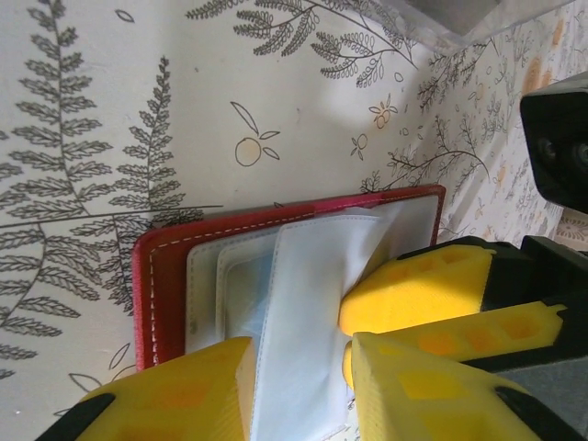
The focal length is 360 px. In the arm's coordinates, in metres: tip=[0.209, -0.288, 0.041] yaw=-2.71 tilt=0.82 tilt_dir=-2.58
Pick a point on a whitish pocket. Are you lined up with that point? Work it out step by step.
Whitish pocket: pixel (312, 266)
Spot straight below the gripper: (249, 317)
Gap right in the picture ~ 0.027 m
Gap up in the picture ~ 0.008 m
Picture right, in the arm's axes = (cos(yaw), sin(yaw)) = (cos(-2.71), sin(-2.71)) = (-0.908, -0.418)
Picture up, in the arm's axes = (-sin(yaw), cos(yaw)) = (0.418, -0.908)
Move = gap right * picture right + gap up * picture up = 0.027 * (-0.908, -0.418) + 0.008 * (0.418, -0.908) = (-0.021, -0.019) m
New position = tip + move = (0.209, -0.288) + (-0.021, -0.019) = (0.188, -0.307) m
Distance to move = sqrt((-0.021)**2 + (-0.019)**2) = 0.028 m
Lined up (within 0.02 m)? 0.028 >= 0.02, so no
